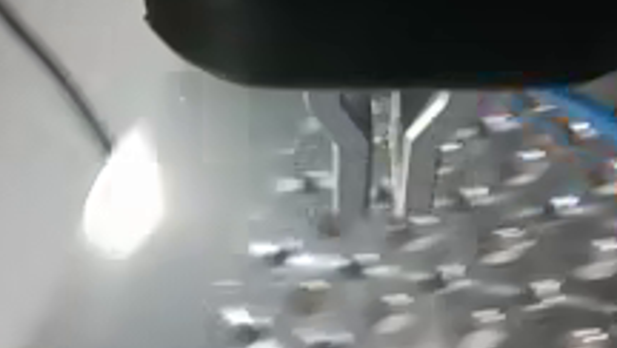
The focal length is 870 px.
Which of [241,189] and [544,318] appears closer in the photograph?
[544,318]

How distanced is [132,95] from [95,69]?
0.068 ft

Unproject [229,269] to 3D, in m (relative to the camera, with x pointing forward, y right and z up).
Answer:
(0.210, -0.019, -0.023)

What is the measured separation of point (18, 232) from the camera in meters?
0.243

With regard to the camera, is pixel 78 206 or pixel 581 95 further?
pixel 78 206

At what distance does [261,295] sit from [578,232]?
73 mm

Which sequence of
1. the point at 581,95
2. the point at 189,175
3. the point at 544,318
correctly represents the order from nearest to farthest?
the point at 544,318 → the point at 581,95 → the point at 189,175

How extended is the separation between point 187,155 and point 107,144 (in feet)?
0.095

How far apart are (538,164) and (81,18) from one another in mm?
161

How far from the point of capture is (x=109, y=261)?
0.225m

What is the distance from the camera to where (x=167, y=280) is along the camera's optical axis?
21.5 centimetres

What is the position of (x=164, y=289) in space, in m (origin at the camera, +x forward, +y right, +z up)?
(0.214, -0.035, -0.028)

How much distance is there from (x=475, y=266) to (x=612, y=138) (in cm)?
4.3

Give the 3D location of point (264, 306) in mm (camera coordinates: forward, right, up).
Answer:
(201, -10, -31)

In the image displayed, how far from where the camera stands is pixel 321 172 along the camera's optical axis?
0.216 m

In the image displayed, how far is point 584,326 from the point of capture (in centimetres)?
17.3

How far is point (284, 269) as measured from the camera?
0.204 m

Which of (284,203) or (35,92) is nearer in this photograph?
(284,203)

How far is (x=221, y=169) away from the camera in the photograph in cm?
22.8

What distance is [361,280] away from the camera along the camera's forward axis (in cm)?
19.6

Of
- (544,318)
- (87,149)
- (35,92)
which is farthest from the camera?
(35,92)

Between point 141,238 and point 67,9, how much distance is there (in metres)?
0.103

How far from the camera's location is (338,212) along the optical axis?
207 millimetres
